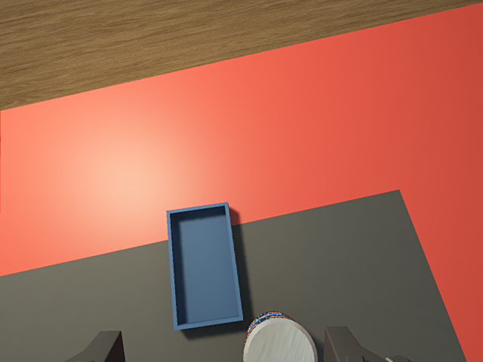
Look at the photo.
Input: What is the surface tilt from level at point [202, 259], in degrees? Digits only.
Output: 0
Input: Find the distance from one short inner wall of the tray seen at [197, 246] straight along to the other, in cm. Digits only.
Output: 15
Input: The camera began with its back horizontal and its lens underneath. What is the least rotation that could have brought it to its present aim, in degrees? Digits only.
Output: 19
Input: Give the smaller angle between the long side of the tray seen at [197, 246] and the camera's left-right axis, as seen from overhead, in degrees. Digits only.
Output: 82
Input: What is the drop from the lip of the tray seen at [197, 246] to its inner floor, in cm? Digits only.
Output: 2
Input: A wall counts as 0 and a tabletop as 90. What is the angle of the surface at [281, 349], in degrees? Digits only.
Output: 90
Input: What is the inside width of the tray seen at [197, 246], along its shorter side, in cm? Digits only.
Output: 8
